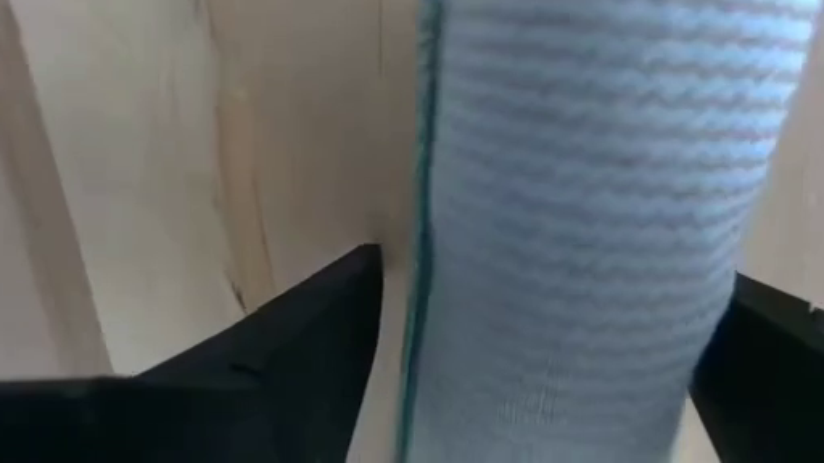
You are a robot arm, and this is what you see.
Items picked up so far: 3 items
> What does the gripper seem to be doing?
Grasping or reaching for a ribbed, fabric-like item
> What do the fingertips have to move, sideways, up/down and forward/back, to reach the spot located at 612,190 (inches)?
right 0.3 inches, up 1.2 inches, back 1.4 inches
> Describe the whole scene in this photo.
A pale bluish-white, ribbed, fabric-like object with a teal edge on its left side is seen close up. Dark gripper fingers sit on either side of it, and behind it is a light wood-grain surface.
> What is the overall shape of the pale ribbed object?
It is a long, broad strip shape with roughly straight sides.
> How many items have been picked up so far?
3 items
